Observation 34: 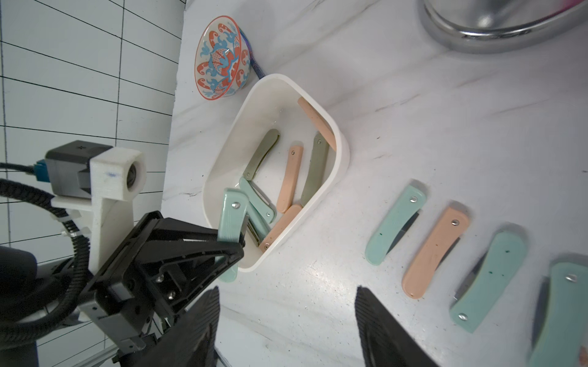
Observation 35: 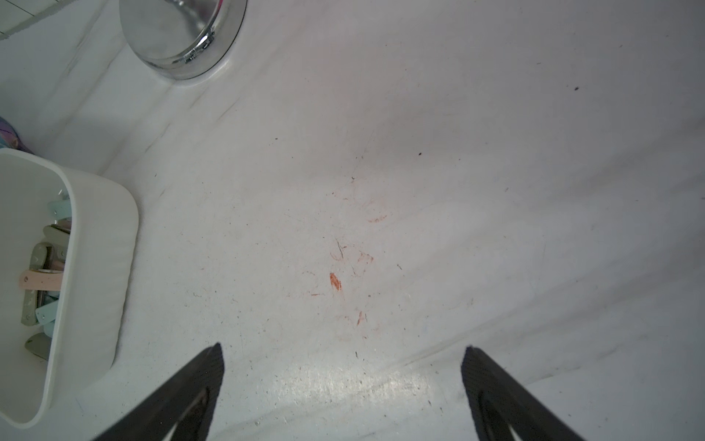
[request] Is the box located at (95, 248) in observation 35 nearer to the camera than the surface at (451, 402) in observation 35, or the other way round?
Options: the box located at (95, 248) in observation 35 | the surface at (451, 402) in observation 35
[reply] the surface at (451, 402) in observation 35
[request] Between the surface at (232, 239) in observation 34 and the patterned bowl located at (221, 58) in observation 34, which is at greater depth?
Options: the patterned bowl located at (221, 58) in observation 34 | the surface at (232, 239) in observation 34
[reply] the patterned bowl located at (221, 58) in observation 34
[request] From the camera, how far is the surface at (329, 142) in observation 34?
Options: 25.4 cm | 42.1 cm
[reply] 25.4 cm
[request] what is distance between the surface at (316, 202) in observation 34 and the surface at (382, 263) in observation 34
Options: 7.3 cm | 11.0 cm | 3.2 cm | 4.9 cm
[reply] 11.0 cm
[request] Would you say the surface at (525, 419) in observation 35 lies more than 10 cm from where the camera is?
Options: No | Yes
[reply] No
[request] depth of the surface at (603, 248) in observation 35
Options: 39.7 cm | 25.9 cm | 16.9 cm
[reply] 16.9 cm
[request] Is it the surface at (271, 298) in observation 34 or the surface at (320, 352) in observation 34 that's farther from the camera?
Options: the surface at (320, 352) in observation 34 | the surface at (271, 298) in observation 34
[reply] the surface at (271, 298) in observation 34
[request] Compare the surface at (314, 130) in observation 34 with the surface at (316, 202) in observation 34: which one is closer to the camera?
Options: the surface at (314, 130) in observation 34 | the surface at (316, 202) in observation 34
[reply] the surface at (316, 202) in observation 34
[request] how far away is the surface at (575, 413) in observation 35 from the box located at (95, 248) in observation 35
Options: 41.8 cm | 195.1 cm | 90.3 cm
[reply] 41.8 cm
